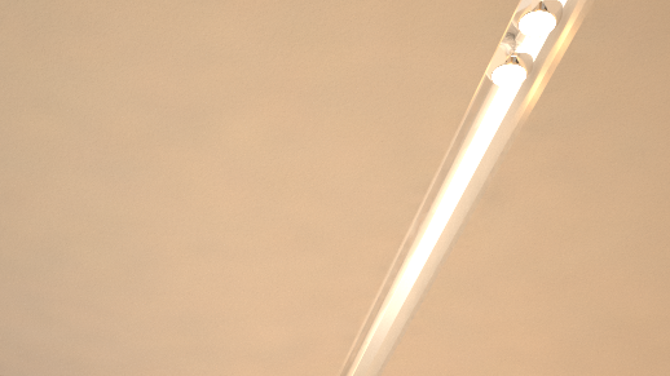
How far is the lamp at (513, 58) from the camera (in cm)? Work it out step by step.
Opposite edges: (521, 32), (501, 89)
Real size: about 13.3 cm
Apparent size = sqrt((521 - 501)^2 + (89 - 32)^2) = 60 px
Focal length: about 1150 px
Distance from the camera = focal length * real size / apparent size = 1150 * 13.3 / 60 = 254.9 cm
